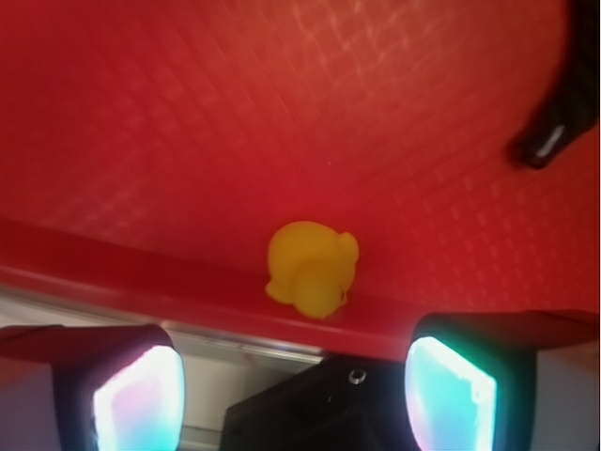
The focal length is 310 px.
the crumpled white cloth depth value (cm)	Not in this picture
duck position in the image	(313, 266)
